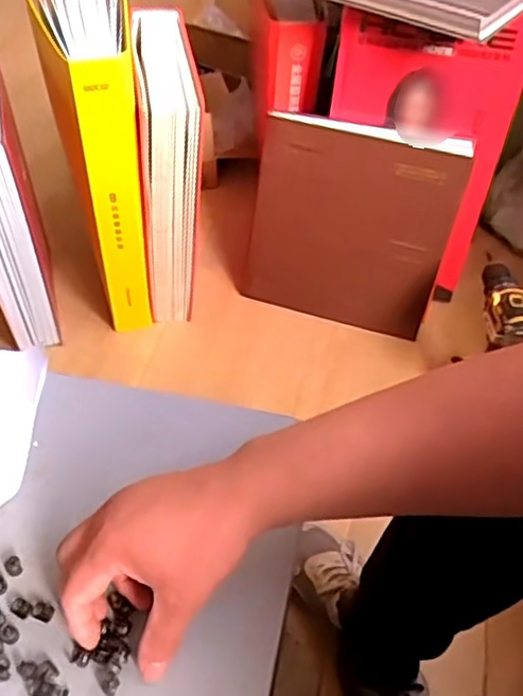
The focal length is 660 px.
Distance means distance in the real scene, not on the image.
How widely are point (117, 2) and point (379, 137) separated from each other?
45.1cm

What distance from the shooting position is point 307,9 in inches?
50.28

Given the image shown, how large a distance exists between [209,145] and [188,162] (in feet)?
1.731

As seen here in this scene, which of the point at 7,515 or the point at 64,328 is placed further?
the point at 64,328

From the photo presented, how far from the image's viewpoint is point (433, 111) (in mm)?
1098

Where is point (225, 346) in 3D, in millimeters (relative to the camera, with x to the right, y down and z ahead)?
(-72, -1, 1293)

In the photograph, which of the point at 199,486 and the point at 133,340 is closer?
the point at 199,486

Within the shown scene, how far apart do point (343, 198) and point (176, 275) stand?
32.2cm

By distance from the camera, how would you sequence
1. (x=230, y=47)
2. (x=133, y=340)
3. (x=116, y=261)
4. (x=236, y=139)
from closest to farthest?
(x=116, y=261)
(x=133, y=340)
(x=236, y=139)
(x=230, y=47)

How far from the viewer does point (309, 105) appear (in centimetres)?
127.6

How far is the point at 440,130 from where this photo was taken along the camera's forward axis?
111.8cm

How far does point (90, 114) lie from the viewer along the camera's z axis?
95.0 centimetres

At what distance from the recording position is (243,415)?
56.7cm

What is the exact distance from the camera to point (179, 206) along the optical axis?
44.12 inches

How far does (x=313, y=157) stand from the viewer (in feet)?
3.767

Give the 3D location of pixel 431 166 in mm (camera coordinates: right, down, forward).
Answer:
(267, -286, 1086)

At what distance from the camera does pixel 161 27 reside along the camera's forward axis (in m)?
1.130

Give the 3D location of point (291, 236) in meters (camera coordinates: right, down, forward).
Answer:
(0.053, -0.206, 1.247)

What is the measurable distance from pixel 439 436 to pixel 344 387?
2.832 feet

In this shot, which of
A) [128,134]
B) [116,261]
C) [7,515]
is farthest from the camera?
[116,261]

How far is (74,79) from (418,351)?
73.2 cm

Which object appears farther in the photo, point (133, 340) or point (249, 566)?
point (133, 340)

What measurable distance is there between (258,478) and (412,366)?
2.897ft
